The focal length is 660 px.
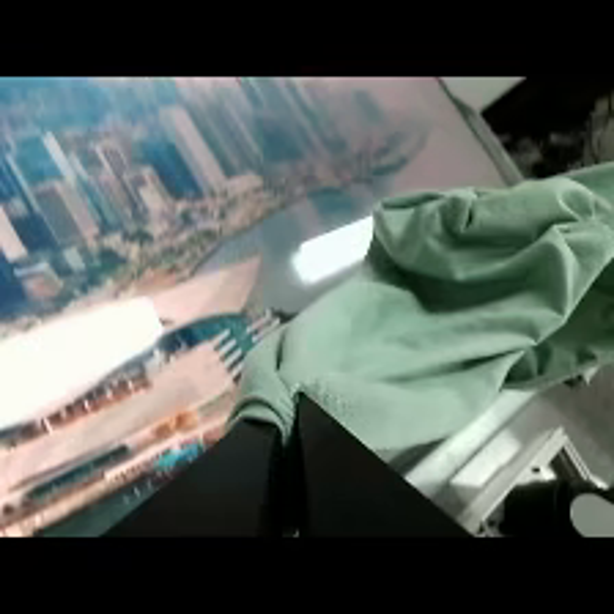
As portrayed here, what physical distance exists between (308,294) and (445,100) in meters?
0.553

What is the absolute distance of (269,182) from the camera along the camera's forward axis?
2.720 ft

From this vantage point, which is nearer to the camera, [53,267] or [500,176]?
[53,267]

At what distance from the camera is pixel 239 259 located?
75.5cm

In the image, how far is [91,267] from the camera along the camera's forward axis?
646 mm

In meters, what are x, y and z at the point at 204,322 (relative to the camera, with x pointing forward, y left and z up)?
(0.697, 0.087, -0.005)

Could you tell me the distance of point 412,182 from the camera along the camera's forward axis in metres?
0.992

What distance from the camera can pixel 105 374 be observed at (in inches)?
24.15

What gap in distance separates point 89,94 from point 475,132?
2.323 ft

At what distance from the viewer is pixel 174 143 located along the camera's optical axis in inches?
30.07

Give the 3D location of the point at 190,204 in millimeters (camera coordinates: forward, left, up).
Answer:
(745, 108, 128)

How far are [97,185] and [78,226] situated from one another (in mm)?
59

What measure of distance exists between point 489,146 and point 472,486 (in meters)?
0.630

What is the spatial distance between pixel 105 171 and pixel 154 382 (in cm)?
23.5

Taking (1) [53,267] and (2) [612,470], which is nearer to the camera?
(1) [53,267]

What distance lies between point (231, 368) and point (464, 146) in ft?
2.138

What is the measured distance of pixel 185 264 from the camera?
70.9 centimetres

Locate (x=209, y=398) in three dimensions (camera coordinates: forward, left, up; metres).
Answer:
(0.664, 0.077, -0.082)

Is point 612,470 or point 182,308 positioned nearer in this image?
point 182,308

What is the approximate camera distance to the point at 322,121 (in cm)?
92.7

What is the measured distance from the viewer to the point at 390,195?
950 millimetres
